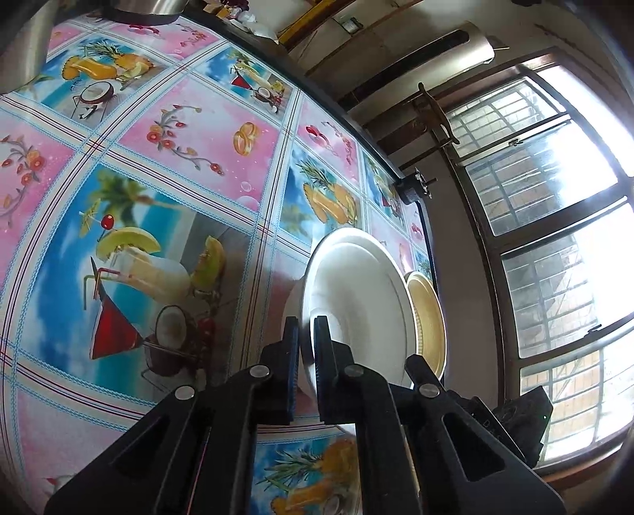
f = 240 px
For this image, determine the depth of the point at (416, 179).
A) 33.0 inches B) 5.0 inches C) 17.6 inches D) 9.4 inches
C)
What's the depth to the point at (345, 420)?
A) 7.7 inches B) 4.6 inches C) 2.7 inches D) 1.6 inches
C)
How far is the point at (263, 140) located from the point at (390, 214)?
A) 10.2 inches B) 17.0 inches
A)
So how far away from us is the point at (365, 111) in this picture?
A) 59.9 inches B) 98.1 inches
A)
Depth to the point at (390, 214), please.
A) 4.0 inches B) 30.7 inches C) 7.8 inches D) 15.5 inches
D)
